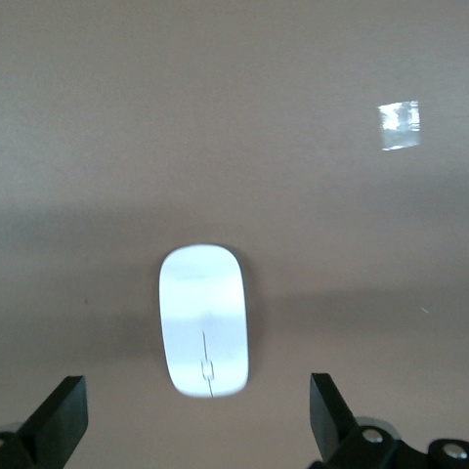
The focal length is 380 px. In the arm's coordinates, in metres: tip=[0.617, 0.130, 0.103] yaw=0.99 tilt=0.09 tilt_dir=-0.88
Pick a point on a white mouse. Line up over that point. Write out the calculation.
White mouse: pixel (202, 292)
Going straight down, the gripper lands at: (212, 304)
Offset right in the picture ≈ -0.007 m
Offset up in the picture ≈ 0.009 m
Picture right, in the arm's axes = (cos(yaw), sin(yaw)) = (cos(0.99), sin(0.99)) = (0.549, 0.836)
Picture up, in the arm's axes = (-sin(yaw), cos(yaw)) = (-0.836, 0.549)
Move = offset right × picture right + offset up × picture up = -0.007 × (0.549, 0.836) + 0.009 × (-0.836, 0.549) = (-0.011, -0.001) m
New position = tip + move = (0.617, 0.130) + (-0.011, -0.001) = (0.606, 0.129) m
Distance to move = √((-0.011)² + (-0.001)²) = 0.011 m
Lined up before the move (within 0.02 m)? 0.011 < 0.02, so yes
